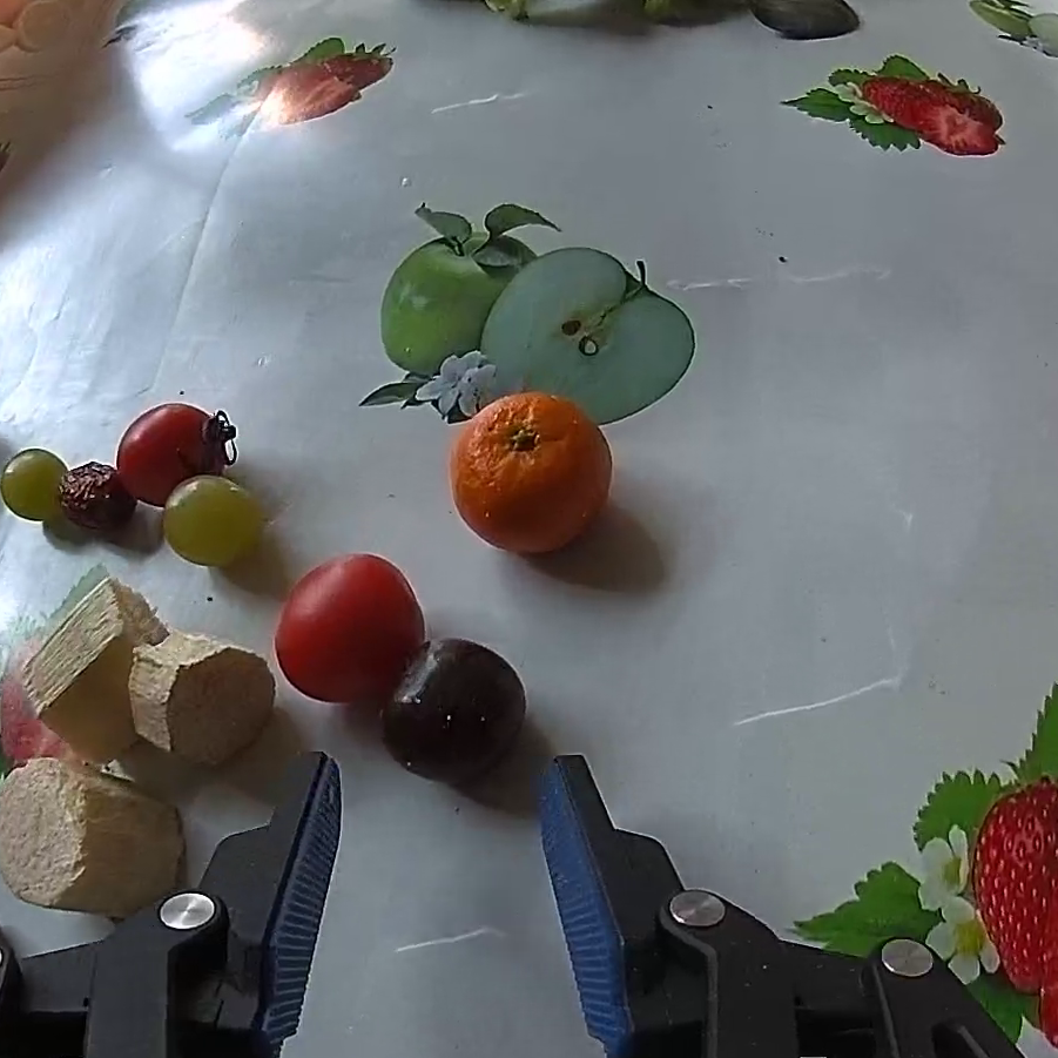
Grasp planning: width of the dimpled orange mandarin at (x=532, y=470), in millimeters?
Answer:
34 mm
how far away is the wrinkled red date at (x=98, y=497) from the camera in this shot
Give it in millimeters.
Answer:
197 mm
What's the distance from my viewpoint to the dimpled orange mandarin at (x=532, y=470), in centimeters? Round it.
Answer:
15 cm
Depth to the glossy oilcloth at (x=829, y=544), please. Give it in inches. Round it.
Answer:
6 in
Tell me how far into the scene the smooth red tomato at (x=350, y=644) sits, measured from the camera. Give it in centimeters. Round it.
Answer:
14 cm
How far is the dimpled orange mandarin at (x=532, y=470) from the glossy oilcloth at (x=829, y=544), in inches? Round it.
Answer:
3 in
